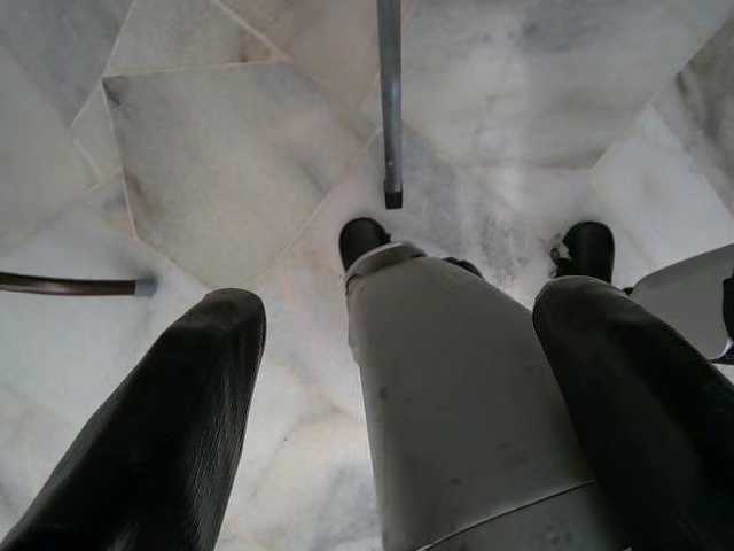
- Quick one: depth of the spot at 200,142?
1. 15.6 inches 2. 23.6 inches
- 2
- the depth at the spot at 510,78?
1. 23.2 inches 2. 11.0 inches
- 1
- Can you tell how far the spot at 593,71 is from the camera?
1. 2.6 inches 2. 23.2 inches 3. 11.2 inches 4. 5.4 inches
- 2
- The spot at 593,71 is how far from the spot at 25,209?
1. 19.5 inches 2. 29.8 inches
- 2
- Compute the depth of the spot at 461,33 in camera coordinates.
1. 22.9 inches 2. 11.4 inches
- 1
